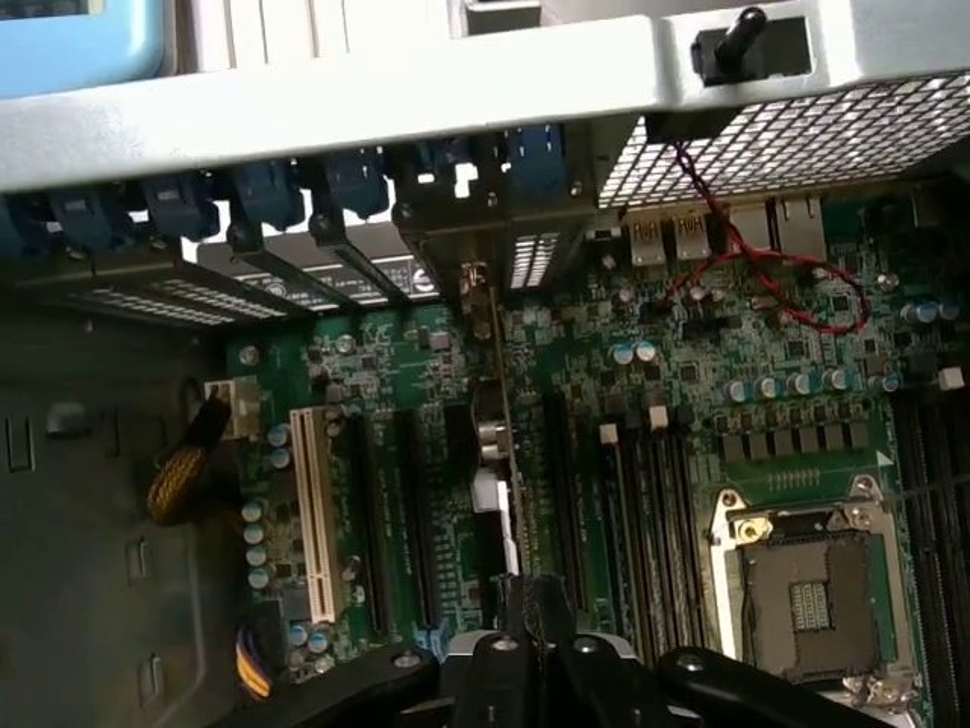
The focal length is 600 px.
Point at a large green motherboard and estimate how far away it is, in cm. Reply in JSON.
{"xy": [705, 443], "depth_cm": 24.8}
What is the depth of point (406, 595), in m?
0.25
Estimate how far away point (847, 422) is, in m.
0.24
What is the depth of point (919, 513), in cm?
24.3
